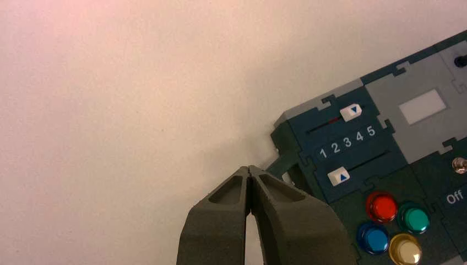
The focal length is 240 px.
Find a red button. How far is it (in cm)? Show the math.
Position in the image: (381, 204)
Edge pixels: (381, 191), (381, 222)
Apparent size = 222 − 191 = 31 px
True size ≈ 3.2 cm
Distance from the camera = focal length × true size ÷ apparent size = 240 × 3.2 ÷ 31 = 24.8 cm
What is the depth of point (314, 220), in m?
0.076
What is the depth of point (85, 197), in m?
0.343
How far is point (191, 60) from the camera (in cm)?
37.5
